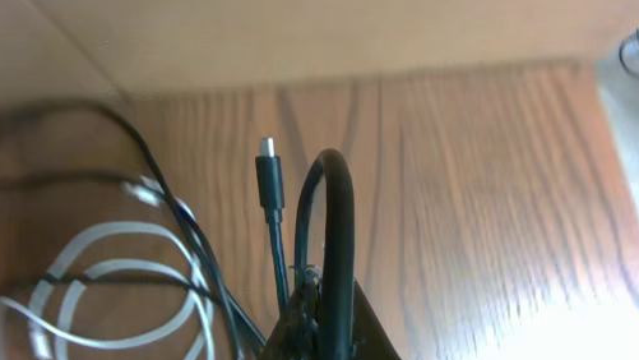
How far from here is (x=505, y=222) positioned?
0.314 m

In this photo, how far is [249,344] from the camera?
11.19 inches

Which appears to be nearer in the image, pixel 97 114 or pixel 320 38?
pixel 320 38

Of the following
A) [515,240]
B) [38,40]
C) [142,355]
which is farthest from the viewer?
[515,240]

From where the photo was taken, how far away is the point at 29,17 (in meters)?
0.220

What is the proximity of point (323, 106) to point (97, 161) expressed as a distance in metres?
0.178

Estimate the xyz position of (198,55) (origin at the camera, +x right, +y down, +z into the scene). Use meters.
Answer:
(-0.082, -0.084, 0.277)

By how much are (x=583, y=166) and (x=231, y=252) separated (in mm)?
282

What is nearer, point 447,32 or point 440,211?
point 447,32

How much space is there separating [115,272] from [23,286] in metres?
0.063

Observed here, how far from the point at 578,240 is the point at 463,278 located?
95 millimetres

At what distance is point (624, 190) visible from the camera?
0.324 m

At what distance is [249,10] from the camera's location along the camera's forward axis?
236mm

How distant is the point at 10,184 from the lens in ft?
0.996

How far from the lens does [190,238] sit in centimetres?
30.0

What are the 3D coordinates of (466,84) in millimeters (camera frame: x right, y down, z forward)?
(122, -79, 340)

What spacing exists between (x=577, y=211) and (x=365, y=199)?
6.47 inches

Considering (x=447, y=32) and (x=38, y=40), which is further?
(x=447, y=32)

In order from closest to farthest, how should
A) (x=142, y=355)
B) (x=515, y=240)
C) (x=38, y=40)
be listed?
(x=38, y=40)
(x=142, y=355)
(x=515, y=240)

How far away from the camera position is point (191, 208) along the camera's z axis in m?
0.306

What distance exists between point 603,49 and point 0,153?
48.7 centimetres

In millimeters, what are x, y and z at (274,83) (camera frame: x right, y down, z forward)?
(-36, -78, 331)

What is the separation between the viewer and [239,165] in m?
0.315
